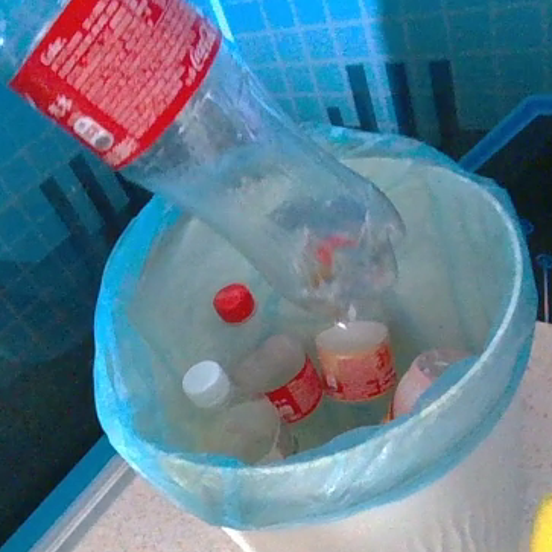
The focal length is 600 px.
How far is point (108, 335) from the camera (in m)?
0.349
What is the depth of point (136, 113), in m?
0.190
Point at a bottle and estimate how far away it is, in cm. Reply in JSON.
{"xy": [75, 23], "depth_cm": 17.3}
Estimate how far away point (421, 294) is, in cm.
46.4
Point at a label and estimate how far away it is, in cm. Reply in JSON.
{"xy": [128, 50], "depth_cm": 18.0}
